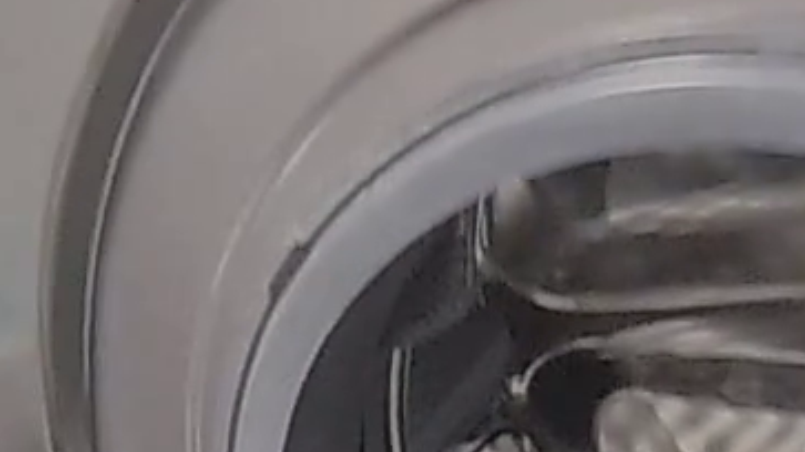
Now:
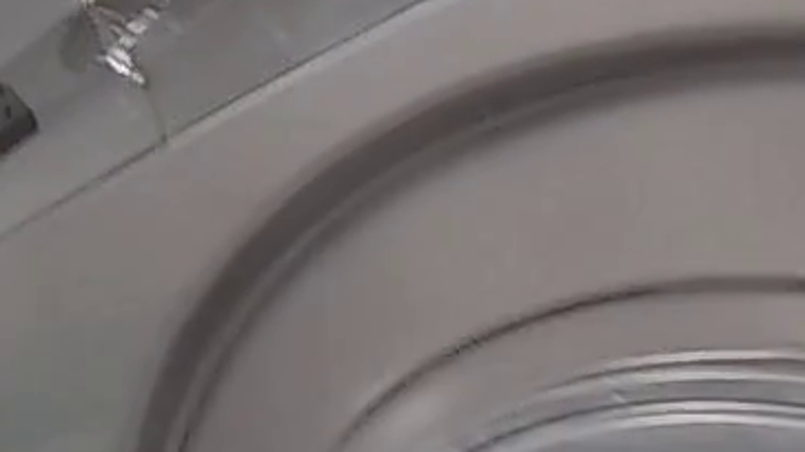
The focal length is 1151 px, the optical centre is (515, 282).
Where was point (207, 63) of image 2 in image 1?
out of view
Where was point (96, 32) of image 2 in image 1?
out of view
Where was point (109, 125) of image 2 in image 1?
out of view
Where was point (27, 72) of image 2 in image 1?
out of view
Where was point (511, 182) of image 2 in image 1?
out of view
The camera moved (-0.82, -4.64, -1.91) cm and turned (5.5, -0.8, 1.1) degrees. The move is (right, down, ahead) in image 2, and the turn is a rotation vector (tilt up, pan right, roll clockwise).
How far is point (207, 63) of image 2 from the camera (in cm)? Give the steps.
In image 1: out of view, so can't triangulate
Depth ≈ 27.0 cm
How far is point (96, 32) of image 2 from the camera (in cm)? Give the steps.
In image 1: out of view, so can't triangulate
Depth ≈ 28.0 cm
